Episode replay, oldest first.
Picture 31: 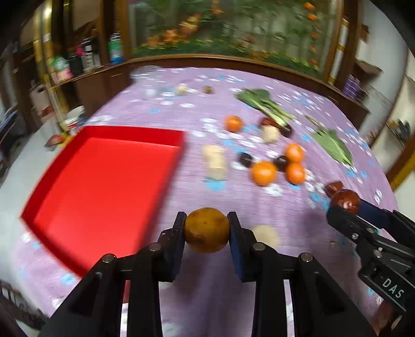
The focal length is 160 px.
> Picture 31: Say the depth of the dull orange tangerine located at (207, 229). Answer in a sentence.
Seen from the camera, the dull orange tangerine located at (207, 229) lies at a depth of 9.6 centimetres.
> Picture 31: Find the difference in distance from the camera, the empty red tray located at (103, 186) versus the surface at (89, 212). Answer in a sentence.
The empty red tray located at (103, 186) is more remote from the camera than the surface at (89, 212) by 2.9 centimetres.
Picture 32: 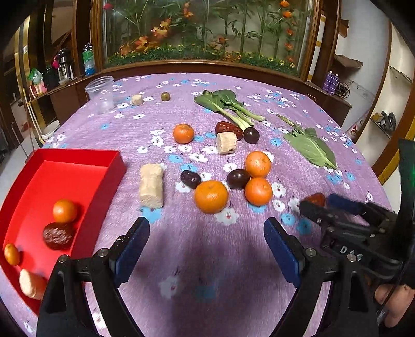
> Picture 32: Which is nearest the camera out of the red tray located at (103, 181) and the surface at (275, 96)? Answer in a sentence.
Comparing the red tray located at (103, 181) and the surface at (275, 96), the smaller distance from the camera belongs to the red tray located at (103, 181).
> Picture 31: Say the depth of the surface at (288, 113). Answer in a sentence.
The z-distance from the camera to the surface at (288, 113) is 37.5 centimetres.
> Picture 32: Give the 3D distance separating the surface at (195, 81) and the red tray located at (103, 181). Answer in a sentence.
The distance from the surface at (195, 81) to the red tray located at (103, 181) is 49.3 centimetres.
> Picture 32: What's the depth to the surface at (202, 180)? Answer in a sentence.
The picture puts the surface at (202, 180) at a depth of 20.3 centimetres.
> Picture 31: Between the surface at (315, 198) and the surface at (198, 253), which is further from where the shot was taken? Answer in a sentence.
Measured from the camera, the farther of the surface at (198, 253) and the surface at (315, 198) is the surface at (315, 198).
